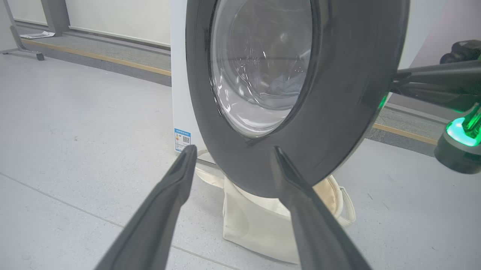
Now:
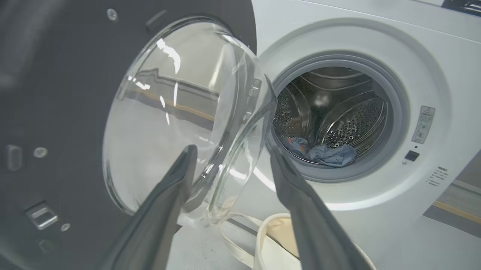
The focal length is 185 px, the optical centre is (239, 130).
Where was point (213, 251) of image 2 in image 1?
[193, 189]
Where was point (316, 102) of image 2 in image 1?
[279, 39]
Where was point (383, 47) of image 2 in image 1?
out of view
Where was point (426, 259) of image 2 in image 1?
[386, 175]
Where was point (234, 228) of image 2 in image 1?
[211, 168]
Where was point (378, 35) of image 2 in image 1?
out of view
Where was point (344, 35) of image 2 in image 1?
out of view
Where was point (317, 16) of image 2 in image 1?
out of view
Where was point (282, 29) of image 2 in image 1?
out of view
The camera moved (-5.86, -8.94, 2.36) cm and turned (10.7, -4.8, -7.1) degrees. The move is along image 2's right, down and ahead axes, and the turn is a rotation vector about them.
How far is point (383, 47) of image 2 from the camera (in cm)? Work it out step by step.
Match in image 1: out of view, so can't triangulate
Depth by eye ≈ 36.4 cm
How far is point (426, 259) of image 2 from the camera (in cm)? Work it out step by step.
Match in image 1: (386, 175)
Lens distortion: too large to triangulate
Depth by eye ≈ 73.6 cm
